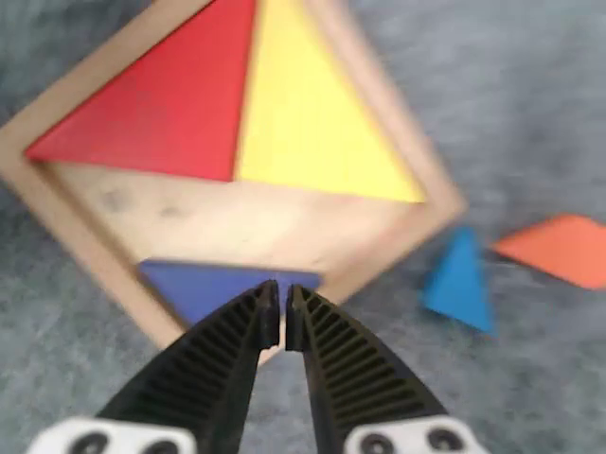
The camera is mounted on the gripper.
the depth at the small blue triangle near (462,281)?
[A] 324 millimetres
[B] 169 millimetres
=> B
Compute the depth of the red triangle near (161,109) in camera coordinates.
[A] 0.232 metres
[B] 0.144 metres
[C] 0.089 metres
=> B
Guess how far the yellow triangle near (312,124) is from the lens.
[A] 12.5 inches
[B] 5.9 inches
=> B
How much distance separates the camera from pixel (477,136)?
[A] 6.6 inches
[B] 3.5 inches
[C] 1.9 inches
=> A
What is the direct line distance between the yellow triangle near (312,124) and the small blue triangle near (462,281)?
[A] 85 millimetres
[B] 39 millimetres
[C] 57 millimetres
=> A
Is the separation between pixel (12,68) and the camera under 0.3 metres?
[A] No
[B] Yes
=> B
